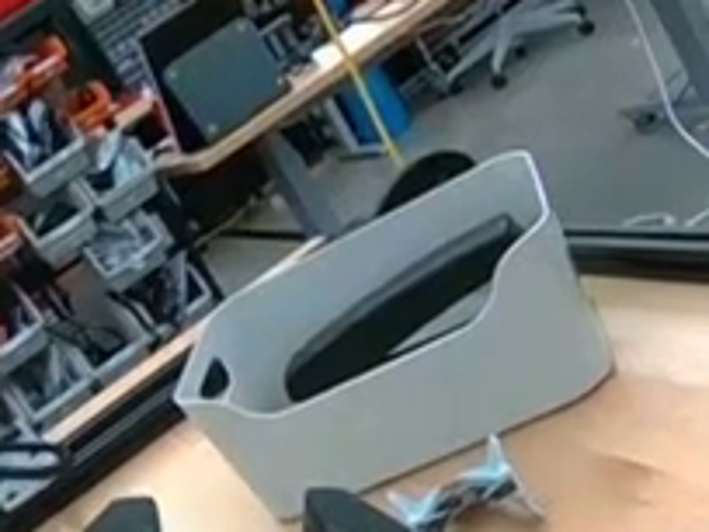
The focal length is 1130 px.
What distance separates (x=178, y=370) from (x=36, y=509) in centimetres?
15.5

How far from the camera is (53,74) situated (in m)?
2.389

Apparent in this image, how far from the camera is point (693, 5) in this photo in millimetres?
3368

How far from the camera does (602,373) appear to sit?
53.3 cm

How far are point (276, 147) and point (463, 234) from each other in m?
2.173

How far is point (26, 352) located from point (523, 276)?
6.474 feet

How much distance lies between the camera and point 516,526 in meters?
0.464

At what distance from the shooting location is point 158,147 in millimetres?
2585

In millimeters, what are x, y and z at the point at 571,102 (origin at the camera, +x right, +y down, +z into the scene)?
(729, -565, 4254)

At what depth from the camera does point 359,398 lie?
522 millimetres

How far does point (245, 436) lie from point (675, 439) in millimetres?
191

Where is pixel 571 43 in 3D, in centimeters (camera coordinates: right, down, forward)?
(85.5, -90.7, 501.3)

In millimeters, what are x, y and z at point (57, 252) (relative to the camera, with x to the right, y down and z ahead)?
(-633, -31, 2345)

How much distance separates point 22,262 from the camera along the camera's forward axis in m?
2.356

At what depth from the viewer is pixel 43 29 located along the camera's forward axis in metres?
2.421

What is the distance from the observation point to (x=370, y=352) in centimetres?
61.0
